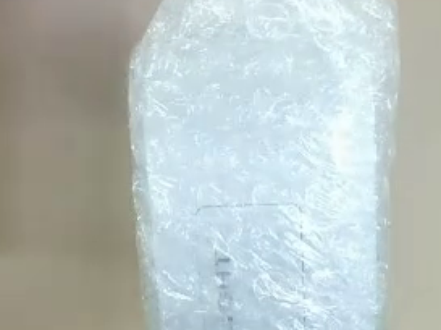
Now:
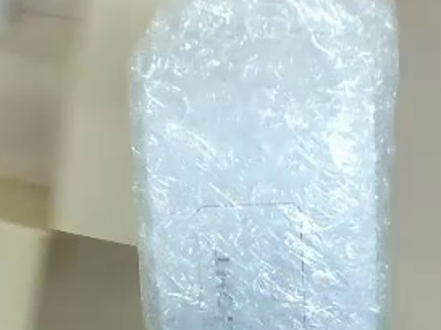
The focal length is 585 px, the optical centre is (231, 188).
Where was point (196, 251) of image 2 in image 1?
moved
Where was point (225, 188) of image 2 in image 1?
moved
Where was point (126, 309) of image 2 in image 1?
out of view
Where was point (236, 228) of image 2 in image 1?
moved
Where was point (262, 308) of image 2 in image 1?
moved
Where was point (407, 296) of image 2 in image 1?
hidden
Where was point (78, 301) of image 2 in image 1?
out of view
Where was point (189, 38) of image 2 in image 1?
moved
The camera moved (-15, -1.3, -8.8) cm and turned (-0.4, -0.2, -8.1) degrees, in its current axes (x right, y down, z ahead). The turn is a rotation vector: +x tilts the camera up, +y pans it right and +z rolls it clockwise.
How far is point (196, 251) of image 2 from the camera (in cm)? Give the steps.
Same point in image 1: it moved, so can't triangulate
Depth: about 11.3 cm
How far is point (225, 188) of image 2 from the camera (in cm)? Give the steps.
Same point in image 1: it moved, so can't triangulate
Depth: about 10.9 cm
